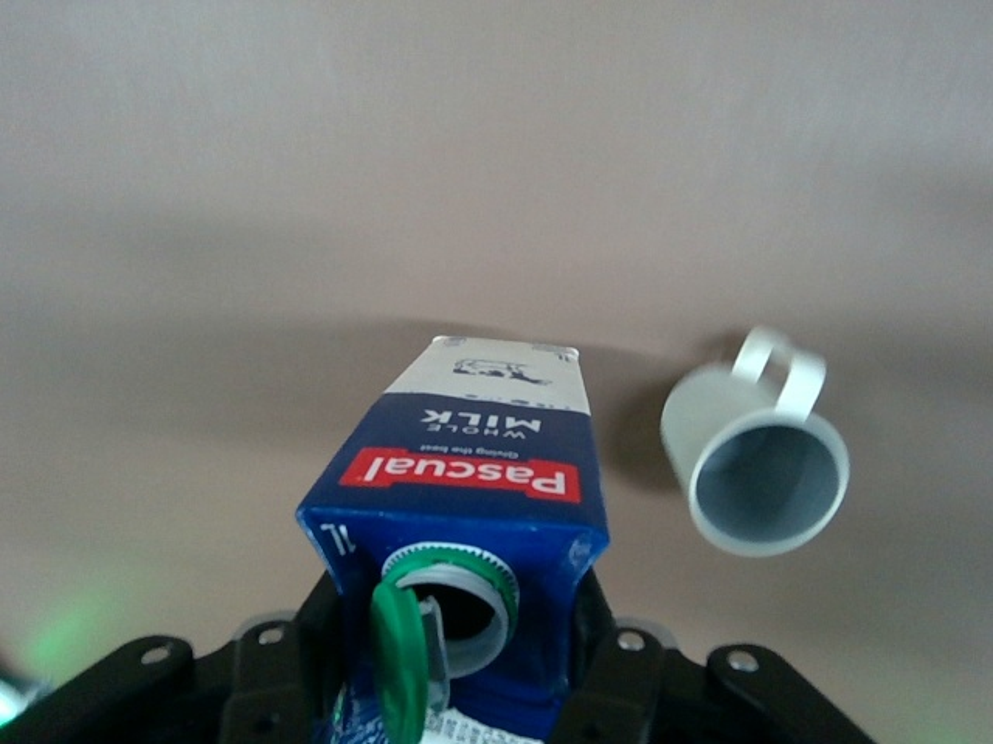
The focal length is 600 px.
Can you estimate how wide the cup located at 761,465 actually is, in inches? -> around 3 inches
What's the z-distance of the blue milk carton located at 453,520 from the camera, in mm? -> around 119 millimeters
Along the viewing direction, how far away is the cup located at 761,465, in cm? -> around 39 centimeters
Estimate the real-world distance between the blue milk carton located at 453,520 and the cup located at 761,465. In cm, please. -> around 33 centimeters
